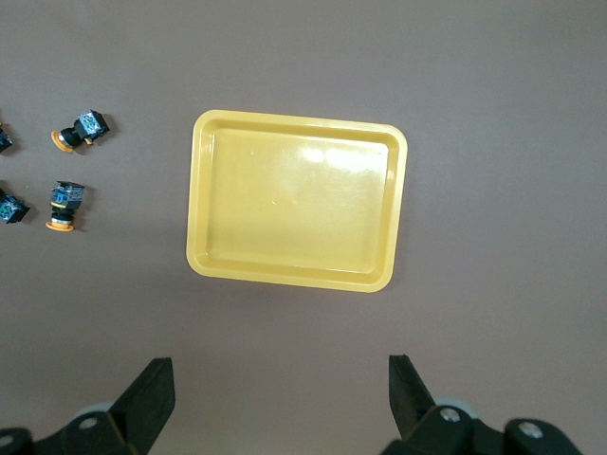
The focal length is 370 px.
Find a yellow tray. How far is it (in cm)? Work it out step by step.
Pixel: (295, 208)
Endpoints: (189, 190), (400, 211)
Apparent size = sqrt((400 - 189)^2 + (211 - 190)^2) = 212 px
Physical size ≈ 33.5 cm
Depth = focal length * physical size / apparent size = 370 * 33.5 / 212 = 58.5 cm
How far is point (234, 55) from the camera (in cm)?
58.0
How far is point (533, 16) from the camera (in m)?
0.555
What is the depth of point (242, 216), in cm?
60.9
